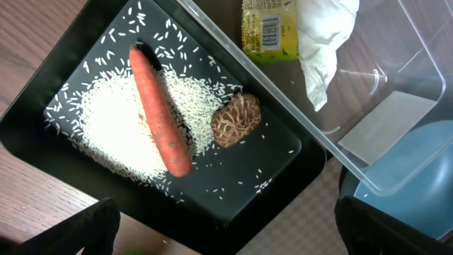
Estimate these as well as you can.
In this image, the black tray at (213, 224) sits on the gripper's left.
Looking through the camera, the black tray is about 31 centimetres away.
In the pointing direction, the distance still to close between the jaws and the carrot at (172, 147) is 13 centimetres.
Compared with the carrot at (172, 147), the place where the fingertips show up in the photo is lower.
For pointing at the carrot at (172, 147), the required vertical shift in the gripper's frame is down.
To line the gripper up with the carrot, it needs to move 5 centimetres to the left.
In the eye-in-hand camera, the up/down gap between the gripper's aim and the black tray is 18 centimetres down.
